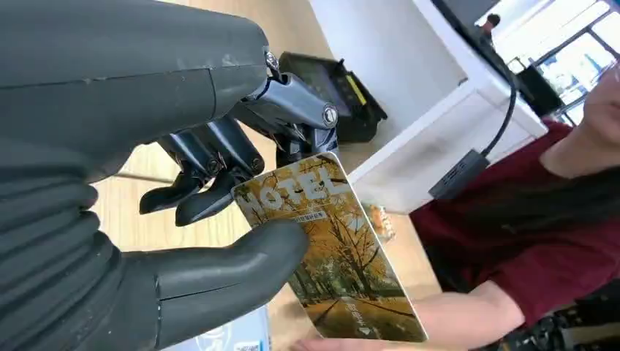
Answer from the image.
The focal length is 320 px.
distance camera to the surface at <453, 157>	38.3 centimeters.
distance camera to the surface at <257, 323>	25.2 centimeters.
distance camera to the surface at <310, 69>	47.1 centimeters.
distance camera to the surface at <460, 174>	31.8 centimeters.
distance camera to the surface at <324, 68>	49.0 centimeters.
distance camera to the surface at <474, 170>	31.9 centimeters.
